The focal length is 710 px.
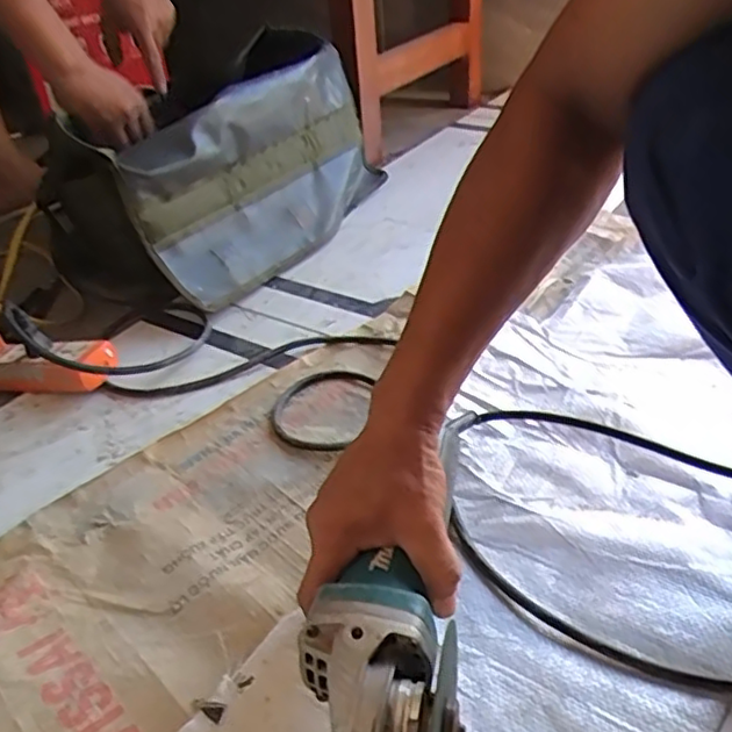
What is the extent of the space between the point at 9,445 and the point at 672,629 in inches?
24.48

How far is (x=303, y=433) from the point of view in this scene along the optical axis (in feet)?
2.314

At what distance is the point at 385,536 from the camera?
1.411ft

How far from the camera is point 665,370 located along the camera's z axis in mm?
747

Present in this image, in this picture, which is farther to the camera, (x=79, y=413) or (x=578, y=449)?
(x=79, y=413)

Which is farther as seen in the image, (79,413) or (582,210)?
(79,413)

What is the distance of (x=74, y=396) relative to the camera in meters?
0.768

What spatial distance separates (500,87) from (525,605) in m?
1.345

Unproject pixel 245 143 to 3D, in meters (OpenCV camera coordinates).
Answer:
(-0.164, -0.304, 0.975)

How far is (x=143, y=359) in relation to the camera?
0.808 m

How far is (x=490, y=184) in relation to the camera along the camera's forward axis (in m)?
0.452

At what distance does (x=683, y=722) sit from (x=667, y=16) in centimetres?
41.1

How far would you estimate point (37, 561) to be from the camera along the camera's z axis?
587 millimetres

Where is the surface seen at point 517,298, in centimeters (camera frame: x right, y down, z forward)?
(9.8, -4.4, 46.1)

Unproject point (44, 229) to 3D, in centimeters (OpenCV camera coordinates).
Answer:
(-46.6, -19.8, 103.6)

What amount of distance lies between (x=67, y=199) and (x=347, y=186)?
0.423 meters

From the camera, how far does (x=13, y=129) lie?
5.702 feet

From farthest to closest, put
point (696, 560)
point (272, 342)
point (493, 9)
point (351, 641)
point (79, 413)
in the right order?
point (493, 9) → point (272, 342) → point (79, 413) → point (696, 560) → point (351, 641)

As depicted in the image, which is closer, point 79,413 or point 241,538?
point 241,538

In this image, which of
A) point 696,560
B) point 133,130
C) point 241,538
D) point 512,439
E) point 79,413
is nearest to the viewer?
point 696,560

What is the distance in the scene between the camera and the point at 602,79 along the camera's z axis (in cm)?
39.2

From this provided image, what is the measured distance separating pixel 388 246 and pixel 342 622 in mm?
738

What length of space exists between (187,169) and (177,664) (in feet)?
2.002
